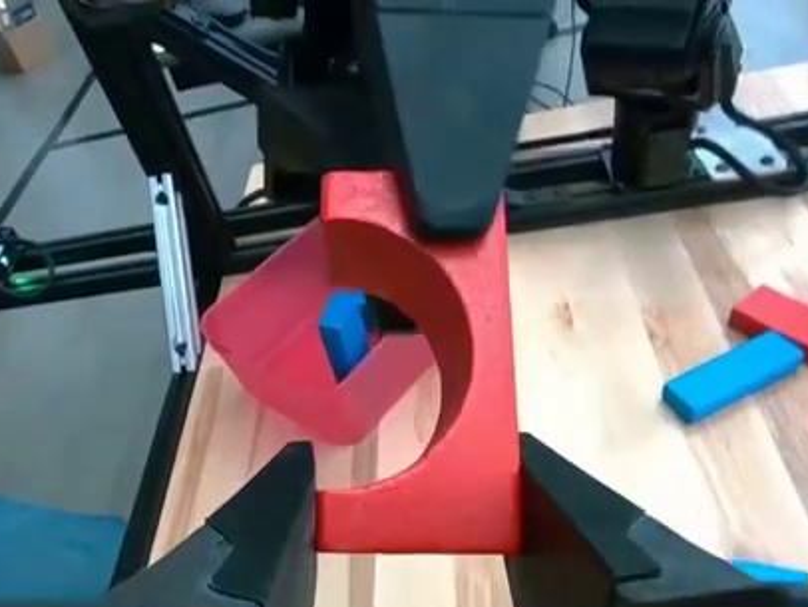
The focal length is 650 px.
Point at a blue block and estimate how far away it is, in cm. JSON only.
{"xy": [763, 359], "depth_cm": 36.9}
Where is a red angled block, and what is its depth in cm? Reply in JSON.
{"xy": [444, 508], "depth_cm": 9.0}
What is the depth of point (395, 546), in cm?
8.9
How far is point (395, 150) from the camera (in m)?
0.10
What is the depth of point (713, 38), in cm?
39.4
